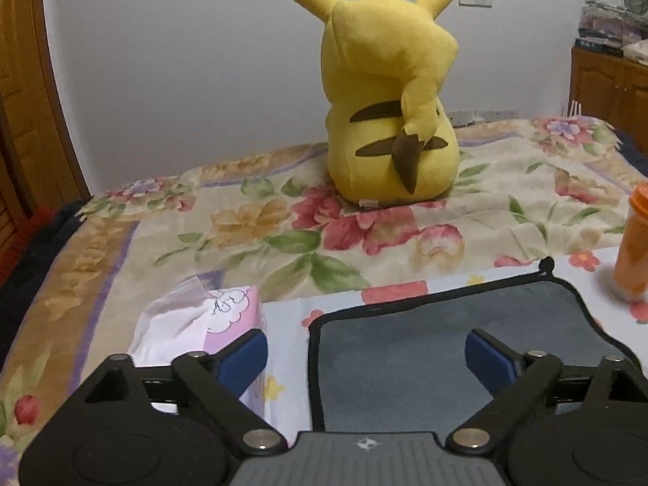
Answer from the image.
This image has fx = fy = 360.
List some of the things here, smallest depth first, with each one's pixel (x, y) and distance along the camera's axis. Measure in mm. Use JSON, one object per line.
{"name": "pink tissue box", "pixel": [236, 311], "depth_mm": 307}
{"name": "gray drawstring bag", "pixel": [400, 366], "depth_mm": 310}
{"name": "wooden door", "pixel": [596, 80], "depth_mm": 1352}

